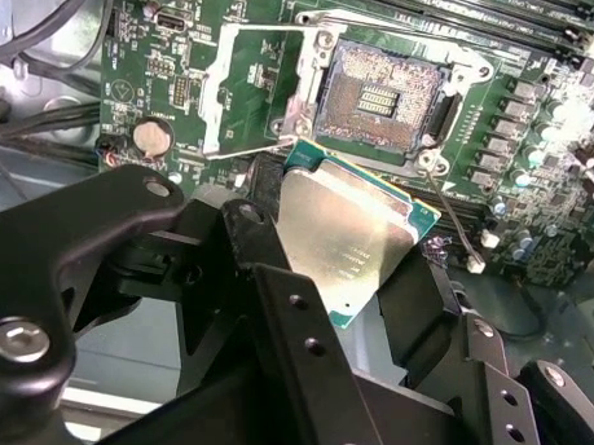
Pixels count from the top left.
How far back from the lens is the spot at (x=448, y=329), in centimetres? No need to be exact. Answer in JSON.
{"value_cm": 12}
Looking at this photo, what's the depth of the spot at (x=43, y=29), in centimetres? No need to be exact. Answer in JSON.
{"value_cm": 20}
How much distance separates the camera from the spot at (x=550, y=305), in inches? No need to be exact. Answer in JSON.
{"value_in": 12}
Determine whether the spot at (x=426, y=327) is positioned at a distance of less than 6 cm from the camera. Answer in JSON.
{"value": false}
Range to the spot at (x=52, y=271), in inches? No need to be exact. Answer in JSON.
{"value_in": 3}
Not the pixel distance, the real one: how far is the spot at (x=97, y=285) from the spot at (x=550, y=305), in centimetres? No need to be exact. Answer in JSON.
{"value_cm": 29}
